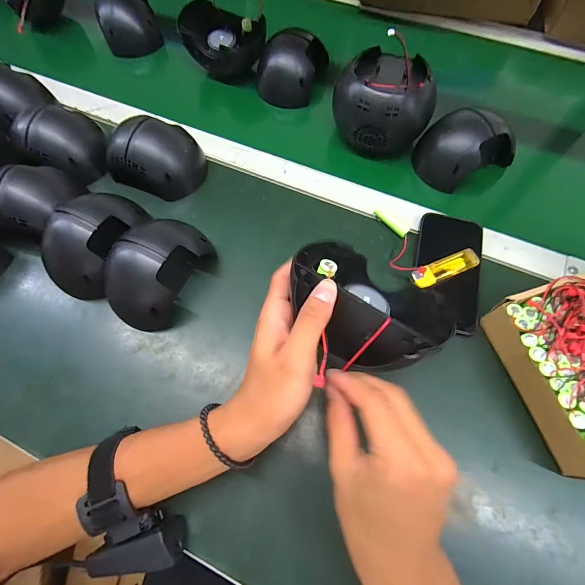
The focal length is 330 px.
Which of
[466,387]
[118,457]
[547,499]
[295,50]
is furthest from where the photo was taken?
[295,50]

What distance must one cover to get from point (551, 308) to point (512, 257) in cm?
11.1

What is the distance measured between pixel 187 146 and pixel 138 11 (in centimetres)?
31.6

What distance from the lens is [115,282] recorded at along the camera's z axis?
34.4 centimetres

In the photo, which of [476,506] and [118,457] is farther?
[476,506]

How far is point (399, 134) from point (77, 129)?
16.96 inches

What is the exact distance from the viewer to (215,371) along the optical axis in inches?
13.74

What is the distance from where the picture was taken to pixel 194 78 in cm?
58.7

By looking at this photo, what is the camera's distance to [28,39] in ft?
2.056

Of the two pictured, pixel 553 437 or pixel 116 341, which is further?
pixel 116 341

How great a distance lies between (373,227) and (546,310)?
0.198 m

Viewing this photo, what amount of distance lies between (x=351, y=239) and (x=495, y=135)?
21.2 cm

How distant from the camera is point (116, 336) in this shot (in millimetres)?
367

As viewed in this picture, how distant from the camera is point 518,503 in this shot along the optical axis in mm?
296

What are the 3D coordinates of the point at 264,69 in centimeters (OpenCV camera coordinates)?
(-4.2, -33.6, 50.2)

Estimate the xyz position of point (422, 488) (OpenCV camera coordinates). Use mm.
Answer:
(72, 109, 185)

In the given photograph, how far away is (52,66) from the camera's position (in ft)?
2.145

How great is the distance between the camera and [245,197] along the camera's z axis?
1.448 ft

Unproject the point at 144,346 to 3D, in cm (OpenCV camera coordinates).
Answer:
(-16.0, 5.8, 35.9)

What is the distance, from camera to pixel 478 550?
0.286m

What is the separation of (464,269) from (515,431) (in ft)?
0.565

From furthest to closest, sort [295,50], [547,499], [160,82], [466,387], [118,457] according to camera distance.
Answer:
[160,82] → [295,50] → [466,387] → [547,499] → [118,457]

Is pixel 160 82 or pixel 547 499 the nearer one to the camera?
pixel 547 499
